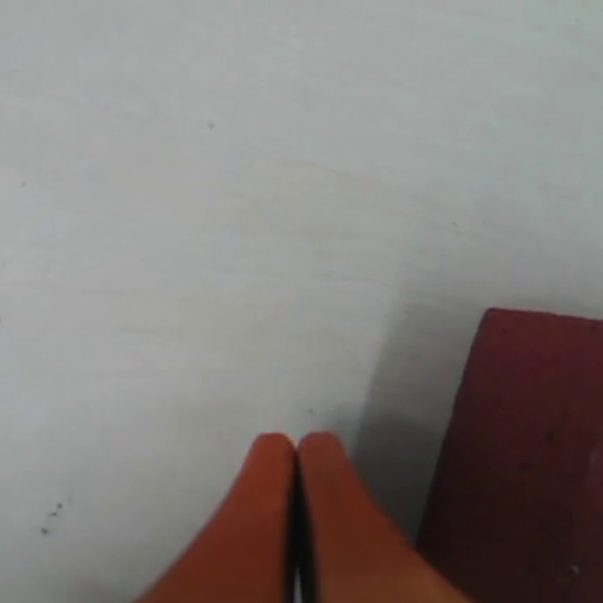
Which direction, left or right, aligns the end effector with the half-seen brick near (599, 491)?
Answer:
Right.
